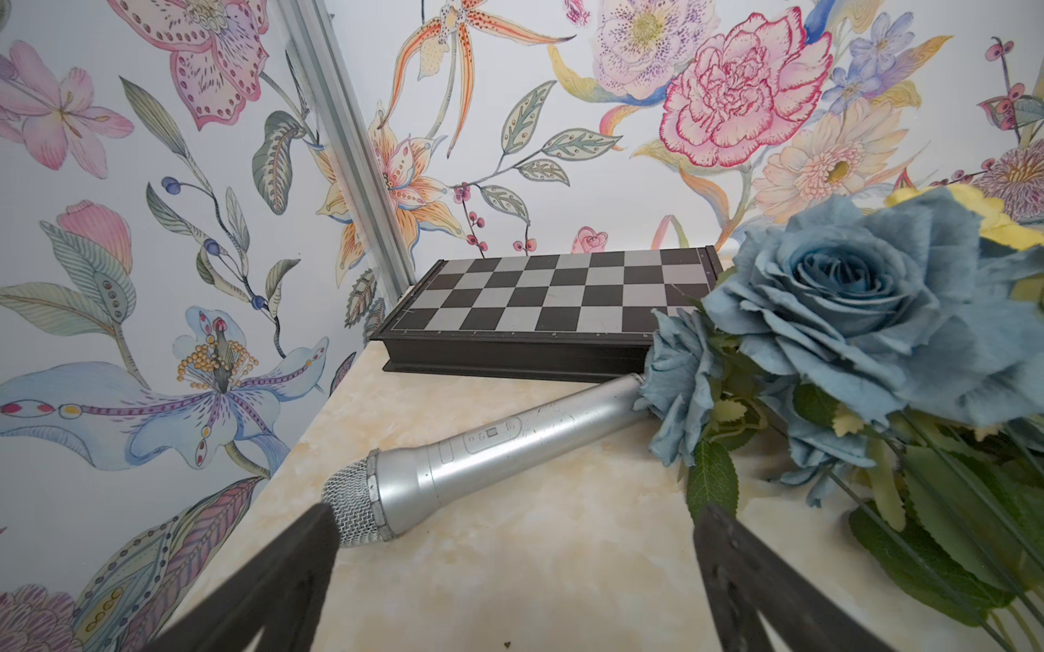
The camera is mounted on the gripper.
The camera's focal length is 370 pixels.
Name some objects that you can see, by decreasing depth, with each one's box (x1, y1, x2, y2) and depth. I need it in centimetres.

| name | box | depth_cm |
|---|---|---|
| yellow flower | [369, 103, 465, 251] | 50.0 |
| yellow flower | [310, 148, 365, 287] | 45.4 |
| yellow flower | [753, 99, 907, 224] | 39.5 |
| blue artificial flower | [821, 63, 882, 115] | 36.6 |
| blue artificial flower | [850, 12, 914, 79] | 35.2 |
| black chessboard box | [372, 247, 722, 382] | 31.3 |
| blue artificial flower | [0, 307, 328, 472] | 23.8 |
| silver microphone | [321, 374, 649, 546] | 20.2 |
| blue artificial flower | [635, 310, 722, 466] | 19.9 |
| blue artificial flower | [759, 377, 875, 507] | 16.1 |
| blue artificial flower | [703, 188, 1044, 427] | 12.7 |

